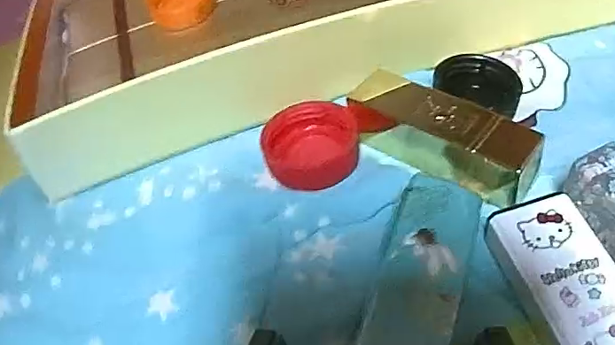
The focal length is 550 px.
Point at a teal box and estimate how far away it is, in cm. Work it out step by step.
Location: (406, 318)
Edge pixels: (362, 316), (453, 339)
Apparent span = sqrt((453 - 362)**2 + (339 - 316)**2) = 94 px
Actual span ~ 2.1 cm
Depth = focal length * actual span / apparent span = 550 * 2.1 / 94 = 12.3 cm
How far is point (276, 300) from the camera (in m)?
0.135
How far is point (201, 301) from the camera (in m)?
0.135
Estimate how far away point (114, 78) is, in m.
0.201
